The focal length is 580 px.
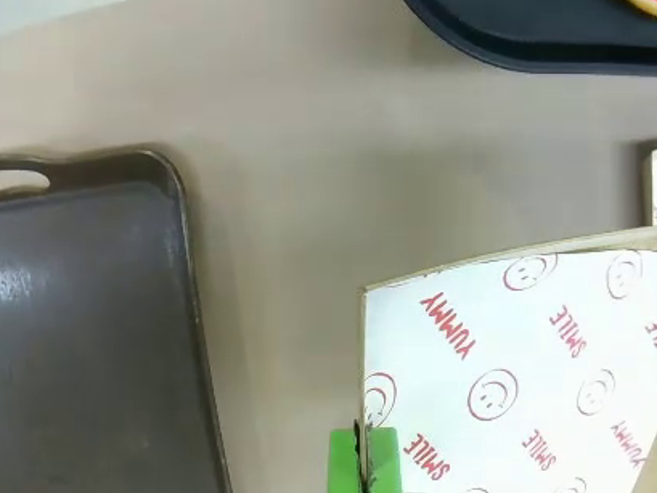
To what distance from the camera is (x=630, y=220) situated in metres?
0.351

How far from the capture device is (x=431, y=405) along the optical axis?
14.4 cm

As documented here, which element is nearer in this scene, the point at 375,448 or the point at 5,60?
the point at 375,448

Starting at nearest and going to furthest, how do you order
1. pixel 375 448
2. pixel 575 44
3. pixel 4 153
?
1. pixel 375 448
2. pixel 575 44
3. pixel 4 153

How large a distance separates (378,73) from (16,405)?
360mm

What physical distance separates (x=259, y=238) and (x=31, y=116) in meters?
0.187

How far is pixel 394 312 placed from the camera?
137 millimetres

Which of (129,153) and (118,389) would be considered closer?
(129,153)

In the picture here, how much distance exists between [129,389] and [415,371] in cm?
30.4

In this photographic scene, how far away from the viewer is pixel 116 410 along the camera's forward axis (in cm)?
39.1

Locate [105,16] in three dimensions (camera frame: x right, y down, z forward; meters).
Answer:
(-0.151, -0.156, 0.354)

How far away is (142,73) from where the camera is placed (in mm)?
358

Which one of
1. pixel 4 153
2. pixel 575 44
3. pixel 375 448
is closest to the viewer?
pixel 375 448

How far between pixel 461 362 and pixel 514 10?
275 millimetres

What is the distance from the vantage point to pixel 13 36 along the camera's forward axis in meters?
0.359

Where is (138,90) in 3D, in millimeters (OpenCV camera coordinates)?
(-124, -103, 360)

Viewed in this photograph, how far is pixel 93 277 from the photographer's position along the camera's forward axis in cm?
37.8

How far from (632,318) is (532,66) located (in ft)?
0.734

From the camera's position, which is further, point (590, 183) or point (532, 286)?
point (590, 183)

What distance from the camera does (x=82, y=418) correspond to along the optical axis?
39.5 cm

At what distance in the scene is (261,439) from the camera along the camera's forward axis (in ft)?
1.280

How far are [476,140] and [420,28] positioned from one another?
7.9 centimetres

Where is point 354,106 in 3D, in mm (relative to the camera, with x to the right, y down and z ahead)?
(15, -87, 352)
